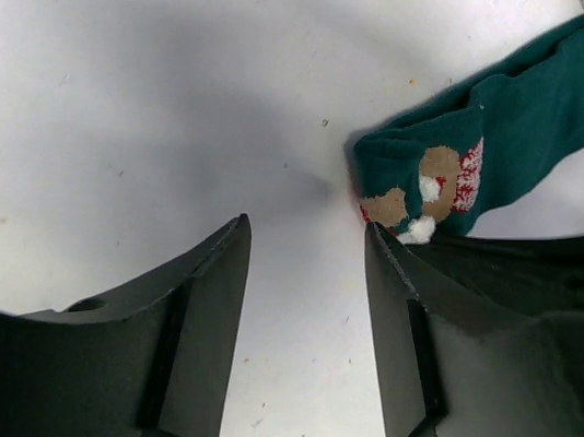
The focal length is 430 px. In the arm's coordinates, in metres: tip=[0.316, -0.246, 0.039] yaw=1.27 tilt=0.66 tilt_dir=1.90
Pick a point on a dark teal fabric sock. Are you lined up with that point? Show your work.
Dark teal fabric sock: at (459, 157)
Spot straight below the gripper: (270, 191)
Gap right in the image ≈ 0.084 m
Gap up in the image ≈ 0.002 m
Image right, in the arm's axes = (cos(yaw), sin(yaw)) = (cos(1.27), sin(1.27)) = (0.296, 0.955)
Image up, in the arm's axes = (-sin(yaw), cos(yaw)) = (-0.955, 0.296)
Move = gap right × image right + gap up × image up = 0.084 × (0.296, 0.955) + 0.002 × (-0.955, 0.296) = (0.023, 0.081) m
New position = tip + move = (0.316, -0.246) + (0.023, 0.081) = (0.339, -0.165) m
Distance to move = √(0.023² + 0.081²) = 0.084 m
Lined up (within 0.02 m)? 0.084 ≥ 0.02, so no
